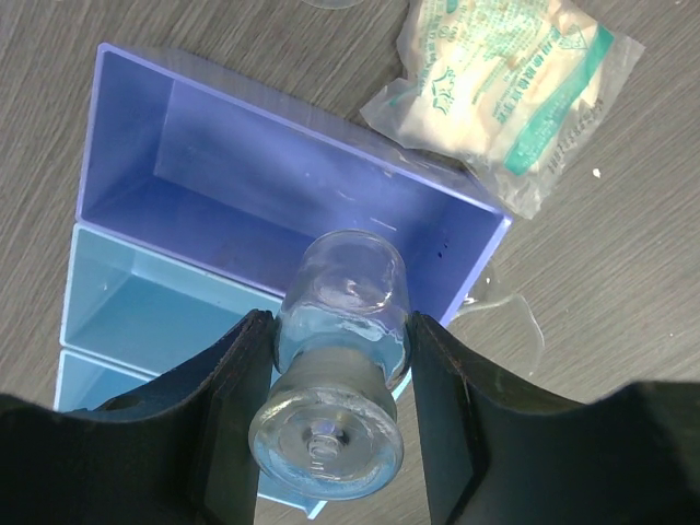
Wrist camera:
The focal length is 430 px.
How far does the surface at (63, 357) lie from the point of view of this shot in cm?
21
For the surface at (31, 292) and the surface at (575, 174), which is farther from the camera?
surface at (31, 292)
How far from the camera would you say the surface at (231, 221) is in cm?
23
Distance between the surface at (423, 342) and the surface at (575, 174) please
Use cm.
18
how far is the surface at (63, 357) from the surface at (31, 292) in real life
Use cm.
11
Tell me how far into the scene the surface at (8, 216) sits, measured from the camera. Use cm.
26
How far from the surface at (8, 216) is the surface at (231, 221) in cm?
15
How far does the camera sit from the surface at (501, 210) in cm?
17
